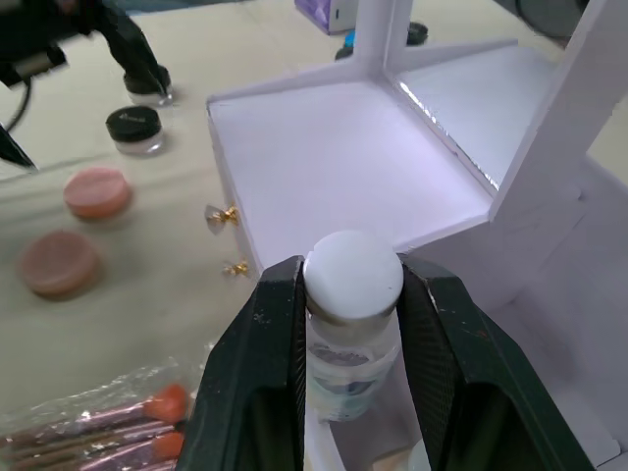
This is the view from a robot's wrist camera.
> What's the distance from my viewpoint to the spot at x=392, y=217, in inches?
7.6 in
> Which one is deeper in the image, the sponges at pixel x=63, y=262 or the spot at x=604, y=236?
The sponges at pixel x=63, y=262
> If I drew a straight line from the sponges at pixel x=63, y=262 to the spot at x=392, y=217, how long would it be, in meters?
0.266 m
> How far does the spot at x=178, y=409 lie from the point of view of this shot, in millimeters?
244 mm
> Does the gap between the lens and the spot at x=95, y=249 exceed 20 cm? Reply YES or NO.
YES
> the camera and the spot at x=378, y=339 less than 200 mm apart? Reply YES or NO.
YES
